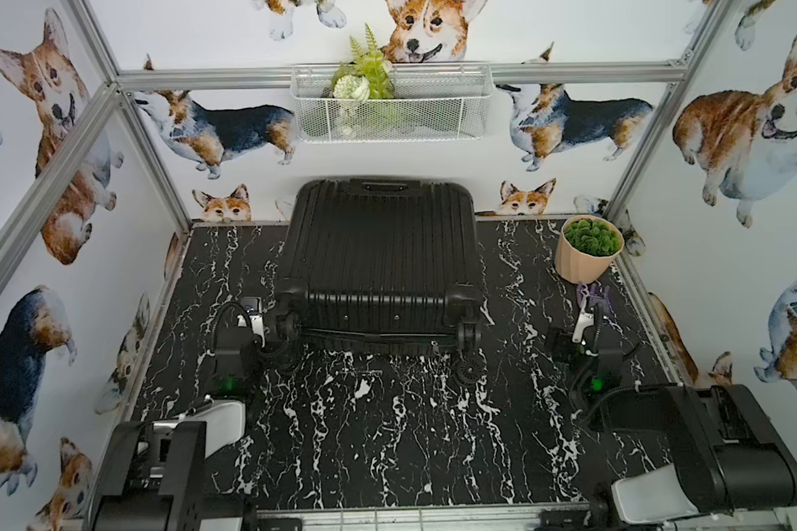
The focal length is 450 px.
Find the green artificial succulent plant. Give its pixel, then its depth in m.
(592, 237), 1.047 m
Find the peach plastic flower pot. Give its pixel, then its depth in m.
(577, 267), 1.039 m
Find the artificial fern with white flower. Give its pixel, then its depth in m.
(352, 89), 0.844 m
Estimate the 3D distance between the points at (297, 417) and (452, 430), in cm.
30.6
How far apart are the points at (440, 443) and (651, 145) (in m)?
0.847
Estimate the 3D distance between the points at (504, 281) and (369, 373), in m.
0.411
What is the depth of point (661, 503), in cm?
56.0
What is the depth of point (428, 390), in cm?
92.9
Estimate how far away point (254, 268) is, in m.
1.146
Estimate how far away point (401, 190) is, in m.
1.020
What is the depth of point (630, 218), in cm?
122.0
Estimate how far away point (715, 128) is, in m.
0.909
